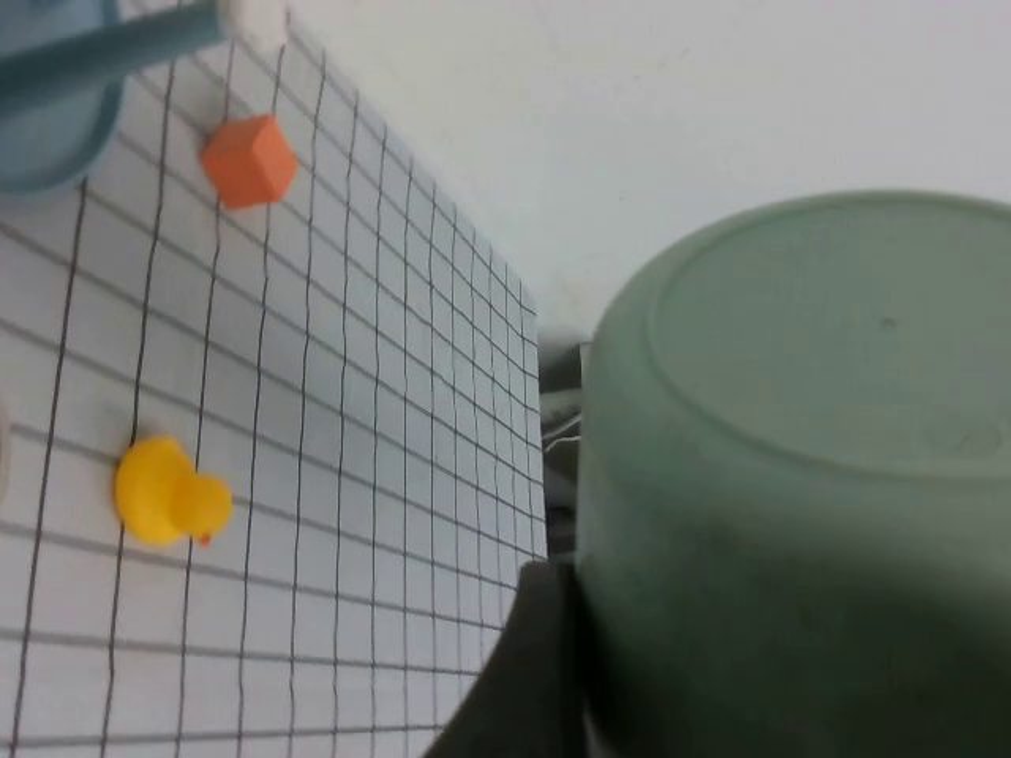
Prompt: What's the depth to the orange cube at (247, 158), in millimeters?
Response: 430 mm

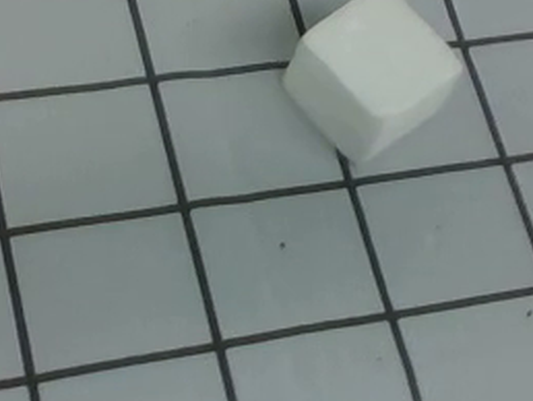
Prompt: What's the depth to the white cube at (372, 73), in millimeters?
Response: 359 mm

